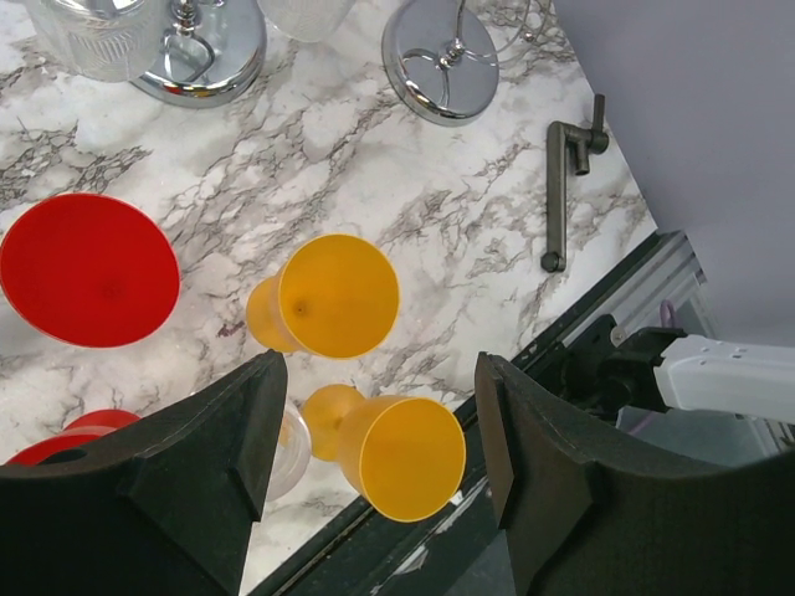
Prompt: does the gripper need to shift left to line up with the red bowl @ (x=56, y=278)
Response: yep

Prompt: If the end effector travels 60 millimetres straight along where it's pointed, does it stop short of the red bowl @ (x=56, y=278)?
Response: yep

